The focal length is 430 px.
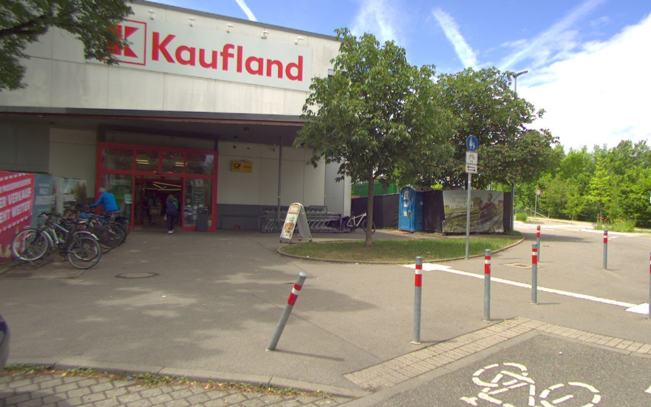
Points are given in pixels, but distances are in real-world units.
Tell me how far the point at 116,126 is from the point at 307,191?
9.58m

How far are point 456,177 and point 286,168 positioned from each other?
918 cm

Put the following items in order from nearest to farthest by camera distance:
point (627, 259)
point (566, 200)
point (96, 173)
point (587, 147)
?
point (627, 259) < point (96, 173) < point (566, 200) < point (587, 147)

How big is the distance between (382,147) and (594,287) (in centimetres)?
670

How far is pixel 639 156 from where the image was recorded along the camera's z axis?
50.6 meters

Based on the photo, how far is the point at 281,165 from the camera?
75.8 ft

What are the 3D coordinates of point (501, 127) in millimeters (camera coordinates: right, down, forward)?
(7736, -3209, 18864)

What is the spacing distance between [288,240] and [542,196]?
41744 millimetres

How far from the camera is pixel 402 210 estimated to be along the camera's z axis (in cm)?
2189

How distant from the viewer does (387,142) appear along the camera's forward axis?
13.3 metres

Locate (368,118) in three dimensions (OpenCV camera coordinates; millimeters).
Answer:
(1224, -2289, 12239)

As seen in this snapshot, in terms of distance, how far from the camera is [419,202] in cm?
2098

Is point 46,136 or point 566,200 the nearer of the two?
point 46,136

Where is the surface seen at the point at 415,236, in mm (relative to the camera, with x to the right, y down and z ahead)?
(3804, 1339, 18099)

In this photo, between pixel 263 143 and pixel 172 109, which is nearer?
pixel 172 109

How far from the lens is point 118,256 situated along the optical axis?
37.1 ft

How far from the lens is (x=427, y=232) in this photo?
1996cm

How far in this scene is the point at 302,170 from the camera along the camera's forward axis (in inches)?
923

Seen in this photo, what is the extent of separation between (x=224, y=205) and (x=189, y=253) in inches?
404

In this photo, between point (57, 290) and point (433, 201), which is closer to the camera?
point (57, 290)

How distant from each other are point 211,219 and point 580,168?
161ft

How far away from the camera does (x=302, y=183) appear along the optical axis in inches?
924

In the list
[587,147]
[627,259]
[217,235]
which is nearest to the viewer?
[627,259]
